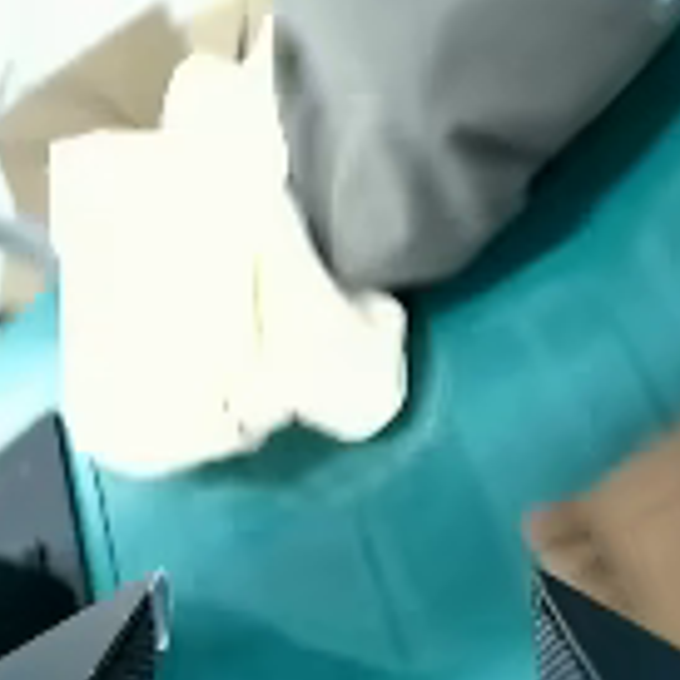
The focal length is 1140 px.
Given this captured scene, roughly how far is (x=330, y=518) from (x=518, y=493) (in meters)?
0.09

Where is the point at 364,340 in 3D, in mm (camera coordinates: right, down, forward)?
(10, 0, 482)

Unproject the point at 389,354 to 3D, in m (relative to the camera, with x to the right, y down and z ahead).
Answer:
(0.021, 0.006, 0.477)

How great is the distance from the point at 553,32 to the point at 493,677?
23.4 centimetres

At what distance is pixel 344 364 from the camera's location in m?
0.48

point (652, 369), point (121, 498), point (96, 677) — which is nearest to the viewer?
point (96, 677)

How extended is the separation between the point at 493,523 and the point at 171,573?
0.18 meters

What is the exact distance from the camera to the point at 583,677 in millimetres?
140

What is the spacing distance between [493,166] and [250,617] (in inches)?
8.45

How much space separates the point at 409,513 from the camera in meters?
0.45

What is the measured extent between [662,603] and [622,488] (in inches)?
1.66

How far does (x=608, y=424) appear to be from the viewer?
0.41 metres

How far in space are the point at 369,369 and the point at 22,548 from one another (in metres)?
0.25

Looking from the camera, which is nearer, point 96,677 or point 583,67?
point 96,677

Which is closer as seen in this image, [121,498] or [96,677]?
[96,677]

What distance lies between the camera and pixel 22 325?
690mm

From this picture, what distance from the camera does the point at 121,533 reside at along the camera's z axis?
22.12 inches

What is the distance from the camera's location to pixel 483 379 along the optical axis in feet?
1.49

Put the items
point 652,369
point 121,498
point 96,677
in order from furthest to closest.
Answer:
1. point 121,498
2. point 652,369
3. point 96,677

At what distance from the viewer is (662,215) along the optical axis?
42.8cm

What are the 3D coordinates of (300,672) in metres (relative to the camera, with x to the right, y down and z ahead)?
(-0.016, 0.137, 0.458)

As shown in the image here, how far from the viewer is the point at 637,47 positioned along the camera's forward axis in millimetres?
437

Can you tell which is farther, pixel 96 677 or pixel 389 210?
pixel 389 210
